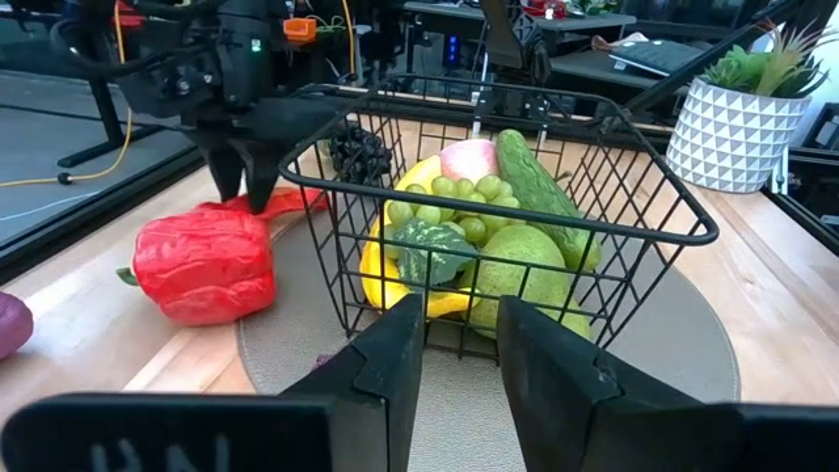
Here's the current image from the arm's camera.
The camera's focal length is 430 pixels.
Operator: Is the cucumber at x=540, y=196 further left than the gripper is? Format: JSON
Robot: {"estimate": false}
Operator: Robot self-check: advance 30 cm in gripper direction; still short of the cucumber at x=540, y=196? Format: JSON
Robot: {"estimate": false}
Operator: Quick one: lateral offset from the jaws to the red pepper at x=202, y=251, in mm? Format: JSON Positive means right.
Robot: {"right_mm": -156}
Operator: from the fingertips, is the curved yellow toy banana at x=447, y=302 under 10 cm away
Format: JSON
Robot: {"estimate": false}
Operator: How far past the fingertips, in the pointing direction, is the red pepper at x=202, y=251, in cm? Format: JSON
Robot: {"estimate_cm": 16.2}
